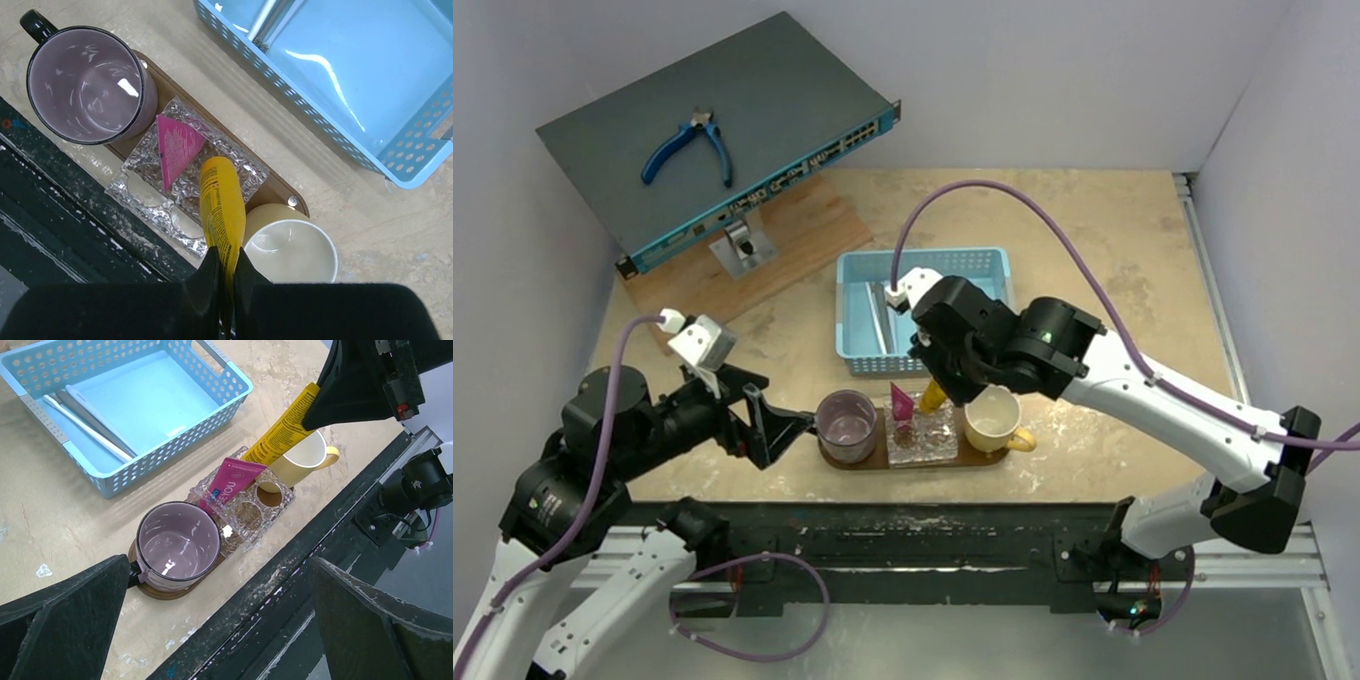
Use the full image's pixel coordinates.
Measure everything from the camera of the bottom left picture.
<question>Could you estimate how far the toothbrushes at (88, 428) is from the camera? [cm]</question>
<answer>45.3 centimeters</answer>
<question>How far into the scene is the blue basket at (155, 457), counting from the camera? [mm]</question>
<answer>425 millimeters</answer>
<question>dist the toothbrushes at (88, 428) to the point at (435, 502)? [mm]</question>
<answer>549 millimeters</answer>
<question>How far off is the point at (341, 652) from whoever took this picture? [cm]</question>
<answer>10.2 centimeters</answer>
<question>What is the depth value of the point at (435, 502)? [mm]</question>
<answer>478 millimeters</answer>
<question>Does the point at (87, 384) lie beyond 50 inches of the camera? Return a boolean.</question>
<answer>false</answer>
